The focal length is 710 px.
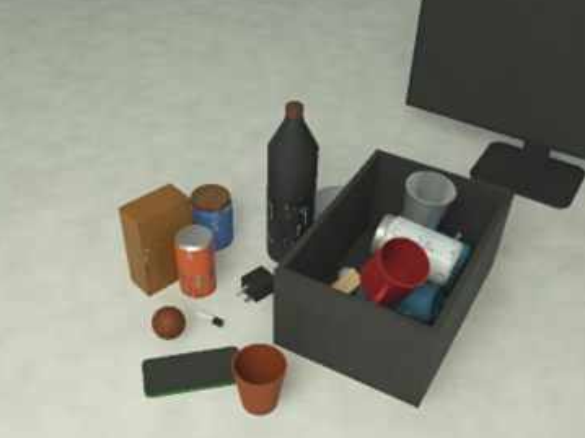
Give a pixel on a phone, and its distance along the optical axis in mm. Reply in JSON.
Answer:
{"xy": [188, 372], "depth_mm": 1105}

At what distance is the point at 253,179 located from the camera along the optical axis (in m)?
1.525

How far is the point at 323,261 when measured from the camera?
122.5cm

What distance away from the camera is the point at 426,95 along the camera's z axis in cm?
158.9

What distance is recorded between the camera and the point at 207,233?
1194 mm

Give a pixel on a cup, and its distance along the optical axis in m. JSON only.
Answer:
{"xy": [259, 370], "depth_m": 1.075}

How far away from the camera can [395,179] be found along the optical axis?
52.19 inches

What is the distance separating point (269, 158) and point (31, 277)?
488mm

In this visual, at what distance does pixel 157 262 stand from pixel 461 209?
55.2 centimetres

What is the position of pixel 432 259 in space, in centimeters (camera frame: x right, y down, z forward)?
(22.0, 6.5, 111.2)

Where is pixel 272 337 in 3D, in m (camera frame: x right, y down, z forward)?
(-0.033, 0.198, 1.157)

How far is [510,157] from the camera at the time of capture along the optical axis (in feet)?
5.255

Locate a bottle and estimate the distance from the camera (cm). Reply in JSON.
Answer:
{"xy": [290, 181], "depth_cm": 119.7}

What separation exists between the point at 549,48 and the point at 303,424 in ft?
2.847

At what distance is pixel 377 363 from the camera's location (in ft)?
3.485

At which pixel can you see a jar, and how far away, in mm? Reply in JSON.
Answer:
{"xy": [214, 212], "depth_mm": 1281}

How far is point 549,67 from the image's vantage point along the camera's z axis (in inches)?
55.63
